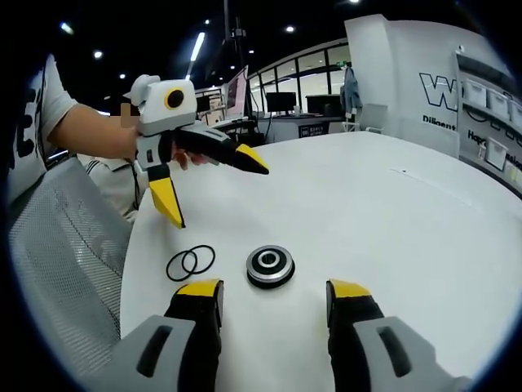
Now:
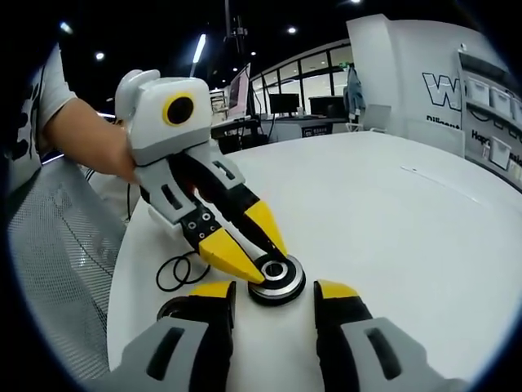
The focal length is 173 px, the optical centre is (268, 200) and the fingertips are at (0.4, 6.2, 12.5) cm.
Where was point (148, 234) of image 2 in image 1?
[156, 228]
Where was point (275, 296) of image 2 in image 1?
[269, 279]
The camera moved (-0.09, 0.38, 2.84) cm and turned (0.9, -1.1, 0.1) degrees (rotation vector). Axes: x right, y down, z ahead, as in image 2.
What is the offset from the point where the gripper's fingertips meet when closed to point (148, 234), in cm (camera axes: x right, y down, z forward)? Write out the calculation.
Same point in image 1: (156, 228)
Lens distortion: too large to triangulate
Depth ≈ 20.7 cm
Right of the camera ≈ -17.8 cm
Down from the camera ≈ 5.1 cm
Offset = (right, down, depth) - fingertips = (-17.8, 5.1, 20.7) - (0.4, 6.2, 12.5) = (-18.2, -1.1, 8.2) cm
Is that point where the fingertips would close? no
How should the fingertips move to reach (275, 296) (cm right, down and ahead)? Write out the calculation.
Same point in image 1: (269, 279)
Lens distortion: too large to triangulate
Depth ≈ 10.5 cm
Right of the camera ≈ 0.5 cm
Down from the camera ≈ 6.5 cm
Offset = (right, down, depth) - fingertips = (0.5, 6.5, 10.5) - (0.4, 6.2, 12.5) = (0.1, 0.3, -2.0) cm
Is that point where the fingertips would close? yes
